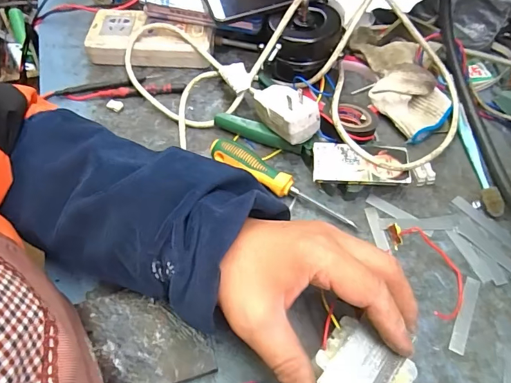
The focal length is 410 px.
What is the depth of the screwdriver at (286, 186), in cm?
38.9
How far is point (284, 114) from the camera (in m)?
0.38
